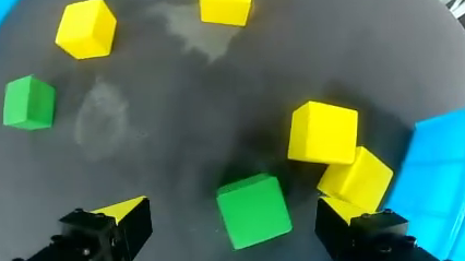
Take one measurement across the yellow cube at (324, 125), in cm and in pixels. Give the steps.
Actual size ≈ 3.0 cm
Opposite edges: (320, 163), (327, 103)
Apparent size = sqrt((327 - 320)^2 + (163 - 103)^2) = 60 px
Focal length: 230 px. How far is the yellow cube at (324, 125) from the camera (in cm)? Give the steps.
Distance from the camera = focal length * actual size / apparent size = 230 * 3.0 / 60 = 11.5 cm
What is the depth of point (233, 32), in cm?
14.5
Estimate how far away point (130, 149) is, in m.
0.13
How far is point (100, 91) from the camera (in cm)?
13.2
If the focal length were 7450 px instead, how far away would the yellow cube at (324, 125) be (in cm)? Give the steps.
Distance from the camera = focal length * actual size / apparent size = 7450 * 3.0 / 60 = 372.5 cm
